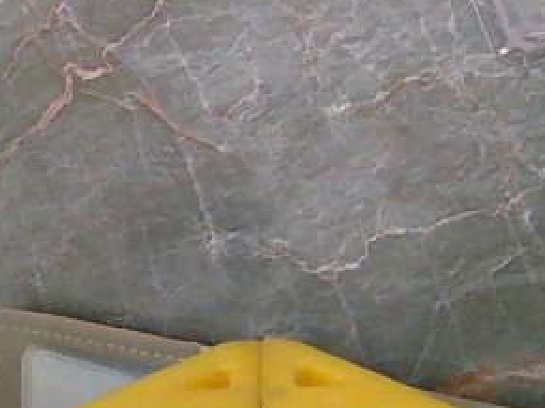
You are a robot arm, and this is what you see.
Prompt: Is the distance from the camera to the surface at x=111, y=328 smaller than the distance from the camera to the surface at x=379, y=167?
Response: No

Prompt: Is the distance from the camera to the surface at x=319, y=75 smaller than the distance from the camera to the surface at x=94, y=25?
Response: Yes

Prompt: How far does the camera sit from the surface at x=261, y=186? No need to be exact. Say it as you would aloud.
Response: One hundred fifty-three millimetres

